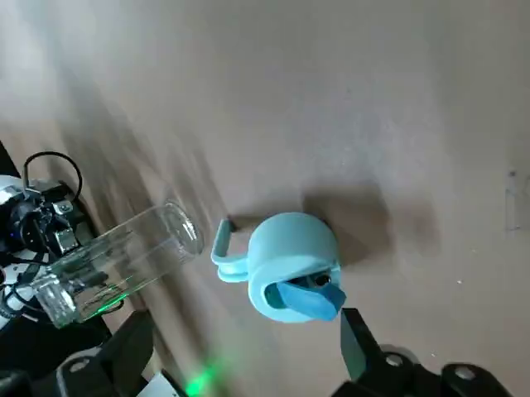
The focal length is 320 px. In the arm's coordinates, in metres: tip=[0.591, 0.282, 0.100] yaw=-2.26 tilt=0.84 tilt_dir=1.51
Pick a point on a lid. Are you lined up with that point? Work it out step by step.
Lid: at (291, 267)
Where the gripper would land if lowered straight down: (313, 255)
Offset right in the image ≈ -0.007 m
Offset up in the image ≈ -0.007 m
Image right, in the arm's axes = (cos(yaw), sin(yaw)) = (cos(-2.26), sin(-2.26)) = (-0.636, -0.772)
Image up, in the arm's axes = (-sin(yaw), cos(yaw)) = (0.772, -0.636)
Move = offset right × image right + offset up × image up = -0.007 × (-0.636, -0.772) + (-0.007) × (0.772, -0.636) = (-0.001, 0.010) m
Goal = tip + move = (0.591, 0.282) + (-0.001, 0.010) = (0.590, 0.292) m
Distance to move = √((-0.001)² + 0.010²) = 0.010 m
Lined up (within 0.02 m)? 0.010 < 0.02, so yes
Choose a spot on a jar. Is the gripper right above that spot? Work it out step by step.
Jar: at (124, 256)
Where the gripper would land if lowered straight down: (313, 255)
Offset right in the image ≈ -0.198 m
Offset up in the image ≈ -0.095 m
Image right, in the arm's axes = (cos(yaw), sin(yaw)) = (cos(-2.26), sin(-2.26)) = (-0.636, -0.772)
Image up, in the arm's axes = (-sin(yaw), cos(yaw)) = (0.772, -0.636)
Move = offset right × image right + offset up × image up = -0.198 × (-0.636, -0.772) + (-0.095) × (0.772, -0.636) = (0.053, 0.213) m
Goal = tip + move = (0.591, 0.282) + (0.053, 0.213) = (0.644, 0.495) m
Distance to move = √(0.053² + 0.213²) = 0.219 m
Lined up (within 0.02 m)? 0.219 ≥ 0.02, so no
